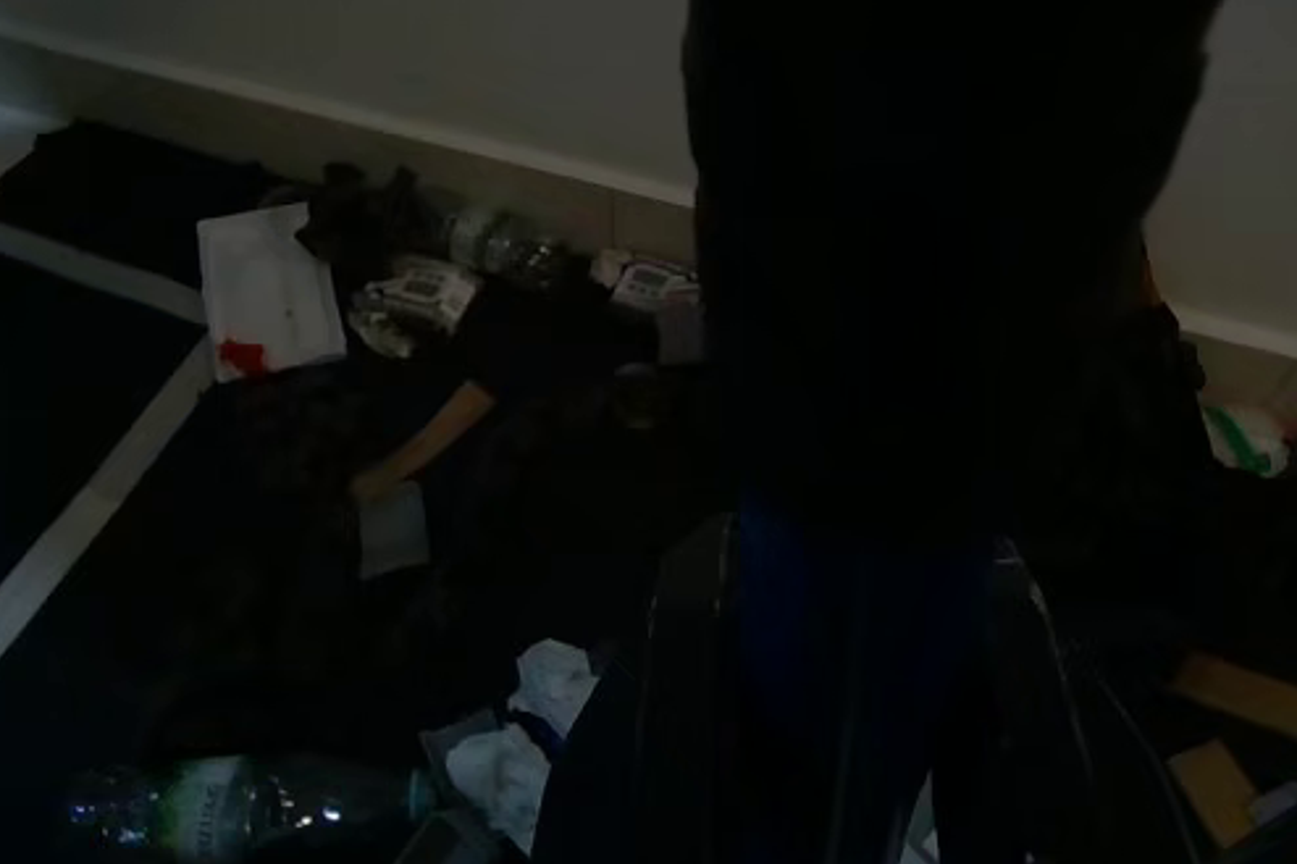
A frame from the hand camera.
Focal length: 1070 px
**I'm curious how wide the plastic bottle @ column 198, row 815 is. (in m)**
0.052

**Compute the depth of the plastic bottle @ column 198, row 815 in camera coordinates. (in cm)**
59.4

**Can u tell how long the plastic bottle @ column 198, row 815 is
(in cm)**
20.2

